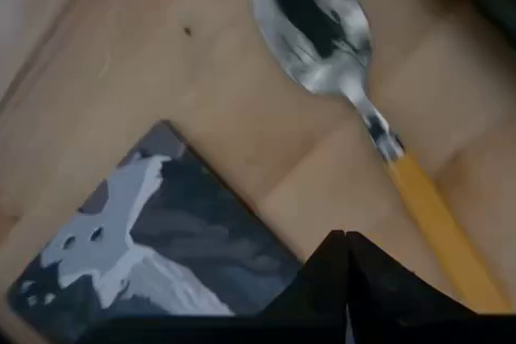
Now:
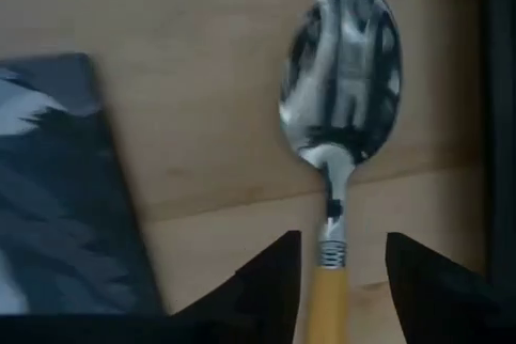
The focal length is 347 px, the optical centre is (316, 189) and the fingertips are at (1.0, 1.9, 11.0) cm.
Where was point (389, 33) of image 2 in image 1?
out of view
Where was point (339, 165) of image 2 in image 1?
[347, 77]
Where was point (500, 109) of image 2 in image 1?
out of view
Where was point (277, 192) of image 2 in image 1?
[324, 129]
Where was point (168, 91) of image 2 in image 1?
[216, 108]
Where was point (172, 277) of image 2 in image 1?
[292, 233]
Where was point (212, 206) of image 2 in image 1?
[288, 166]
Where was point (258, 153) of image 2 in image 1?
[292, 109]
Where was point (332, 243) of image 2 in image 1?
[386, 143]
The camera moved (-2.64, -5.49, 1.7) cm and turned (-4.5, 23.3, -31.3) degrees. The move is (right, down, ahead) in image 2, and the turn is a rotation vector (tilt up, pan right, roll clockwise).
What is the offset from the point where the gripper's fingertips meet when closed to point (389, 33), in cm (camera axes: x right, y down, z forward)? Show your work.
Match in image 1: out of view, so can't triangulate
Depth by eye ≈ 11.9 cm
Right of the camera = (x - centre x) * depth / focal length = (389 - 316) * 11.9 / 347 = 2.5 cm
Down from the camera = (y - centre y) * depth / focal length = (33 - 189) * 11.9 / 347 = -5.3 cm
From the fingertips = (right, down, depth) - fingertips = (2.5, -5.3, 11.9) - (1.0, 1.9, 11.0) = (1.5, -7.2, 0.9) cm
If I closed now, would that point be between the fingertips? no
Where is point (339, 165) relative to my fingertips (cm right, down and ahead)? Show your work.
Match in image 1: (347, 77)
Lens distortion: small
With the camera's turn undone = (347, 77) rotated by (4.5, -23.3, 31.3) degrees = (274, 41)
Shift in y = 41 - 165 = -124 px
Pixels from centre = 41 - 189 = -148 px
Depth = (focal length * move down - pixels from centre * move ahead) / shift = (347 * (-5.49) - (-148) * 1.7) / (-124) = (-1905.03 - (-251.6)) / (-124) = -1653.43 / (-124) = 13.3 cm
Right of the camera = (x - centre x) * depth / focal length = (339 - 316) * 13.3 / 347 = 0.9 cm
Down from the camera = (y - centre y) * depth / focal length = (165 - 189) * 13.3 / 347 = -0.9 cm
From the fingertips = (right, down, depth) - fingertips = (0.9, -0.9, 13.3) - (1.0, 1.9, 11.0) = (-0.1, -2.8, 2.3) cm
If I closed now, would that point be between the fingertips? no
